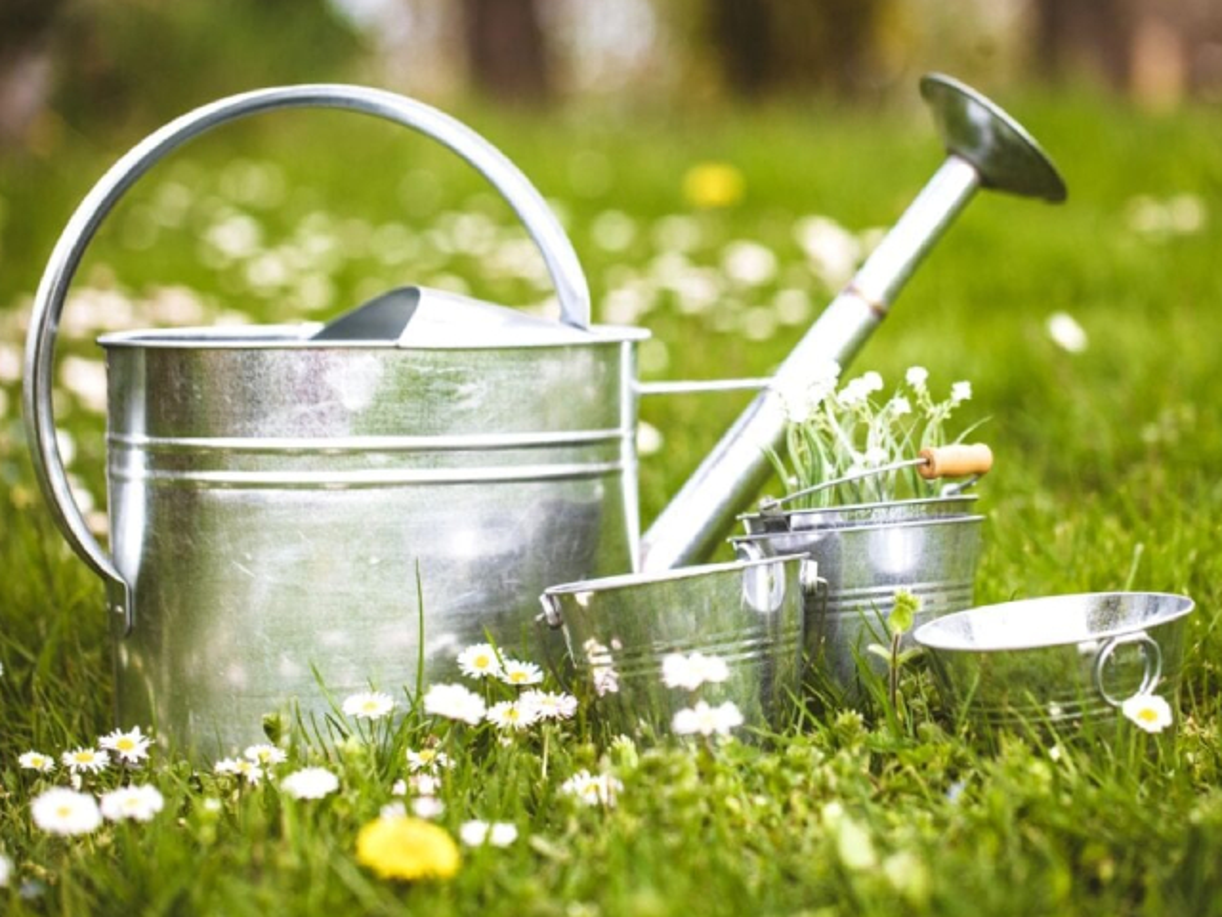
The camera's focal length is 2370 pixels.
1. From this vantage point, how far off is the small metal bucket @ (x=1058, y=656) in millimeters? Leave out the unit.
901
2. What's the length of the vector from the bucket with grass plant @ (x=875, y=511) to the galvanized watering can @ (x=400, y=453) in millimeters? Leave out the unit.
199
3. how far is it the small metal bucket @ (x=1058, y=656) to the surface at (x=562, y=413)
(in millimeters) Leave out the unit.
242
4. How far do you reckon the surface at (x=862, y=608) is from the surface at (x=611, y=438) in millimeters? Leave out the unit.
142
5. What depth does the camera see the galvanized watering can @ (x=400, y=453) at in millimeters? Leave out the unit.
991
6. Does the surface at (x=562, y=413) fall at a range of less than 2200 millimeters from the camera? (Y/N)
Y.
7. How far is the bucket with grass plant @ (x=875, y=511) from where the picture was taken in millimeters? Leave out the unit.
979
